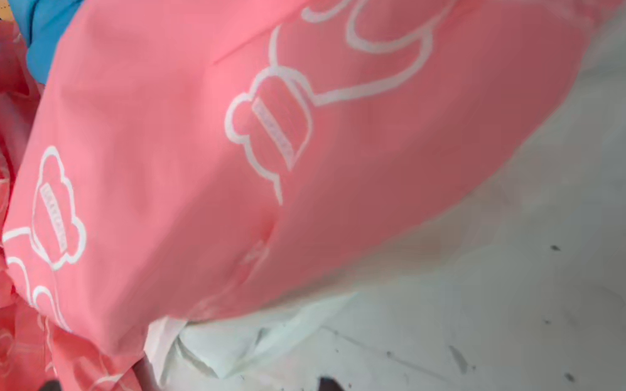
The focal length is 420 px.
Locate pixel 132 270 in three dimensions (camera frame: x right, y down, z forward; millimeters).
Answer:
(-47, 19, 104)

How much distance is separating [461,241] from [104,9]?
0.124 m

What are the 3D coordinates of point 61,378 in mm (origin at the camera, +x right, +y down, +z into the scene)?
(-135, 94, 208)

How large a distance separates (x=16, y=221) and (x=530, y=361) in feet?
0.510

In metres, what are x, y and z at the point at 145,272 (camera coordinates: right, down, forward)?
(-0.044, 0.019, 0.105)

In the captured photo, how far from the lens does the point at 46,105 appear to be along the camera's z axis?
10.7 centimetres

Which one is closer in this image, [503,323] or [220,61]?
[220,61]

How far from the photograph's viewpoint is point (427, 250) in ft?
0.513

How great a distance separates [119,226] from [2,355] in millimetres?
217

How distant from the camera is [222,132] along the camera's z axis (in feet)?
0.369

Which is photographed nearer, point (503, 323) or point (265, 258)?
point (265, 258)

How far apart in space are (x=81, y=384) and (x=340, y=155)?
7.70 inches

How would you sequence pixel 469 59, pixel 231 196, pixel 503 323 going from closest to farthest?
pixel 469 59 < pixel 231 196 < pixel 503 323

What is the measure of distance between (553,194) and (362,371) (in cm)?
7.9

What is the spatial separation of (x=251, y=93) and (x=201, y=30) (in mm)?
22

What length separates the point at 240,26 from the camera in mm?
110

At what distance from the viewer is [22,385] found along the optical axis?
0.764ft

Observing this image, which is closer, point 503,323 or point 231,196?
point 231,196

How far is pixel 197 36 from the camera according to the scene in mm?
109

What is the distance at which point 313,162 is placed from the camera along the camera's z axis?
0.097 meters

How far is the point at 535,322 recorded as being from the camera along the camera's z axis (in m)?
0.139

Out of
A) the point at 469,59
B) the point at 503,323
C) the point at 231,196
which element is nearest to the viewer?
the point at 469,59

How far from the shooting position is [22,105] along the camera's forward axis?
17.3 cm
